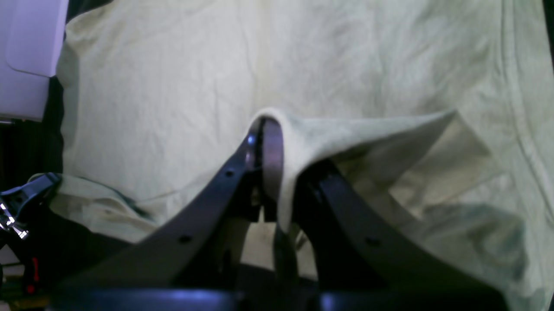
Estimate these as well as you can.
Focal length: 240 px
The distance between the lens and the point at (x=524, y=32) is 13.6 cm.
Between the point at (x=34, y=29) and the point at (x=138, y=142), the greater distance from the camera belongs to the point at (x=34, y=29).
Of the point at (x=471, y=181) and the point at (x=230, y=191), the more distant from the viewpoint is the point at (x=471, y=181).
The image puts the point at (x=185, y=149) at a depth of 28.7 cm.
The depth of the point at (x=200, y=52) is 28.5 cm.
